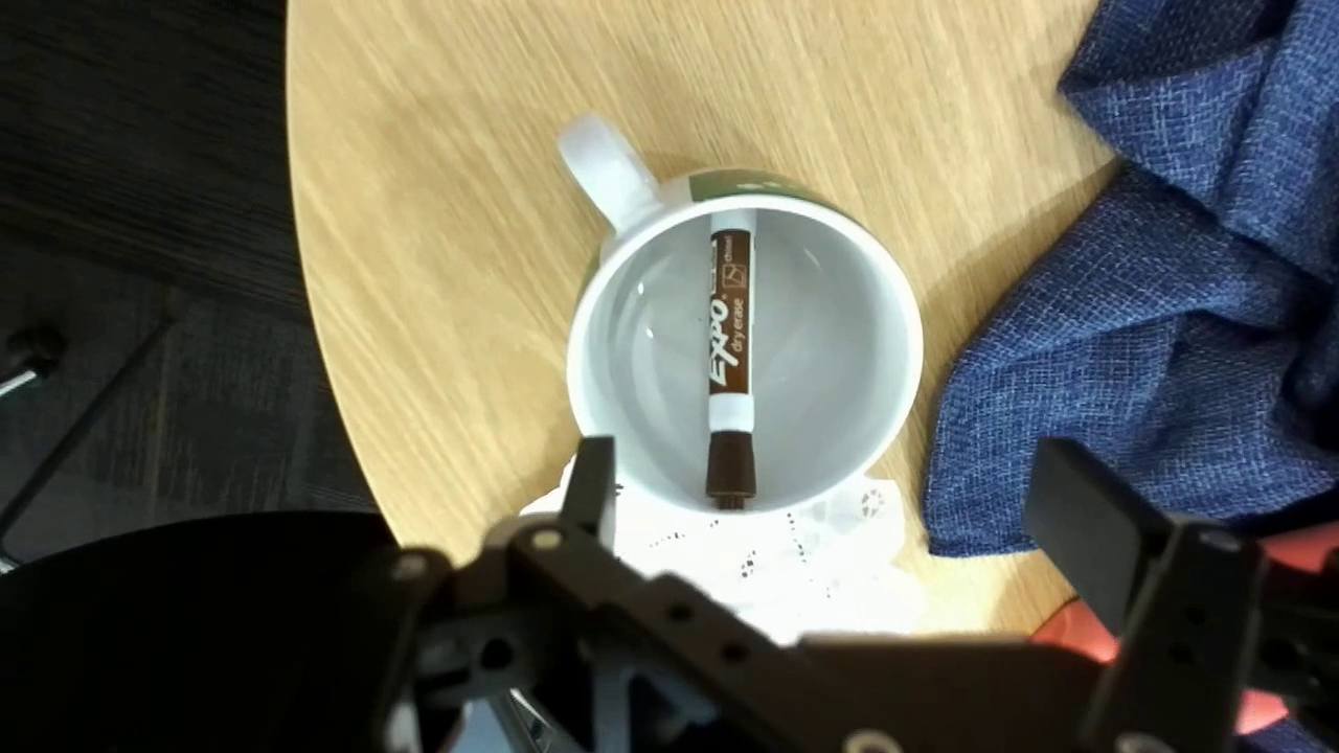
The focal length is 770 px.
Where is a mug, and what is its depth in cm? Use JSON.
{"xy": [839, 357], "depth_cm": 30.8}
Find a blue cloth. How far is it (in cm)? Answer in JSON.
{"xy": [1155, 348], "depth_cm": 34.5}
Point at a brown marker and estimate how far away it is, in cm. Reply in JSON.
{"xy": [732, 479], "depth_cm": 25.9}
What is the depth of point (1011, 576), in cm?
41.4
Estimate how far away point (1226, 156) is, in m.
0.29
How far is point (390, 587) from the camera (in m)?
0.10
